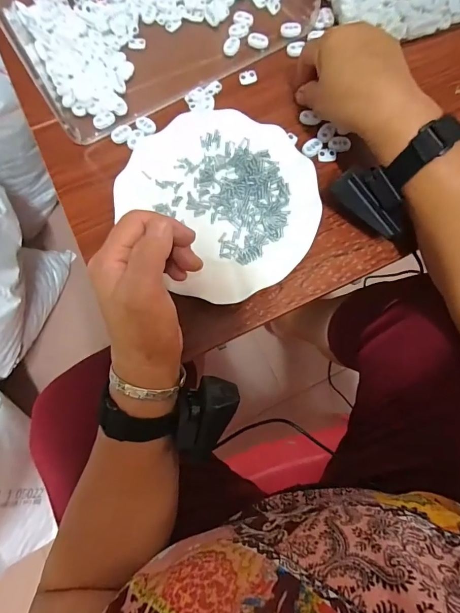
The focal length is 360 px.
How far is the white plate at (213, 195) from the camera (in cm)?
34.1
